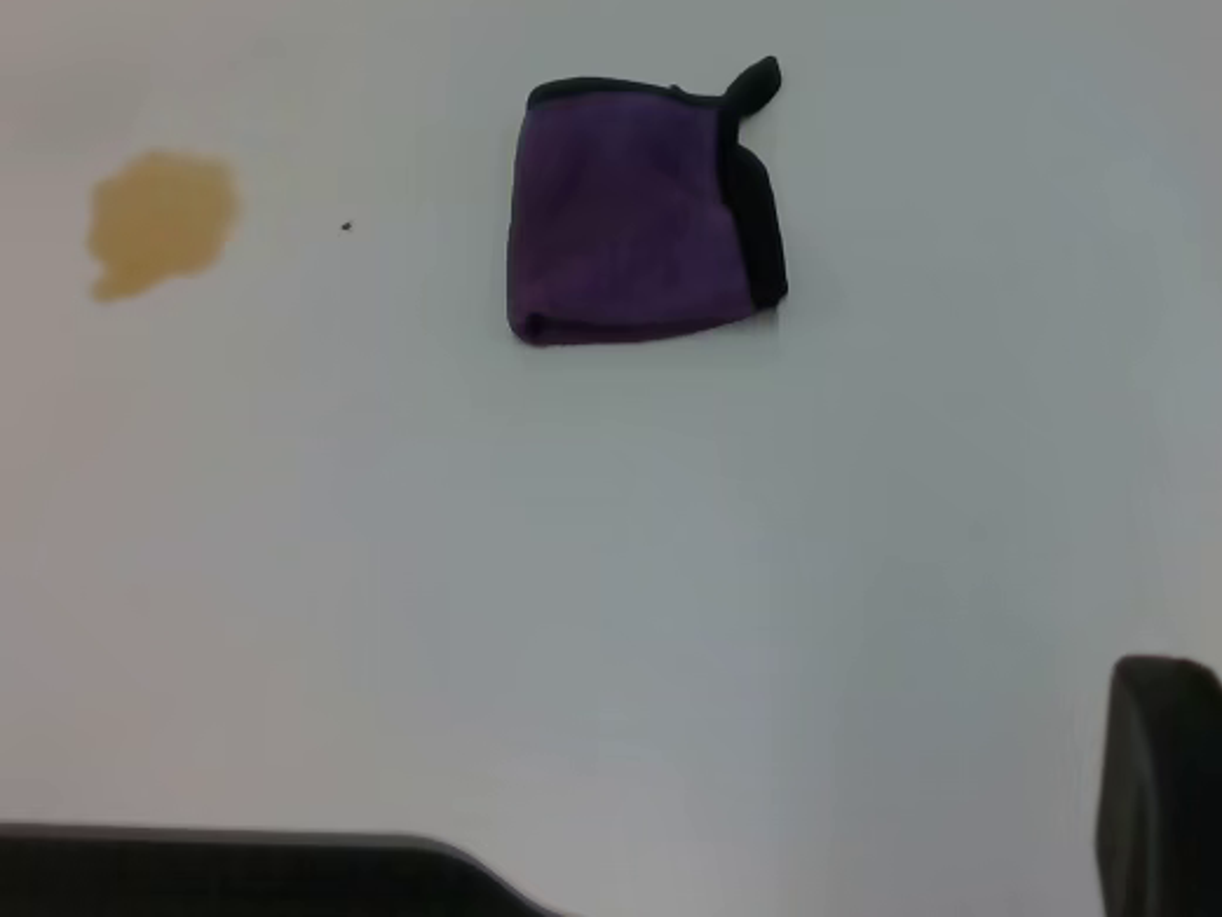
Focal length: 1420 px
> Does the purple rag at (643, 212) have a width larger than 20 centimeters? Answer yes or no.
no
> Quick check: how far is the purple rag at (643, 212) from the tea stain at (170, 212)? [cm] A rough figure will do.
20 centimeters or so.
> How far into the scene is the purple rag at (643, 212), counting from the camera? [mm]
It's roughly 577 millimeters from the lens.
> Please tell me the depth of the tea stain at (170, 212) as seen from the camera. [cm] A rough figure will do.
It's about 60 centimeters away.
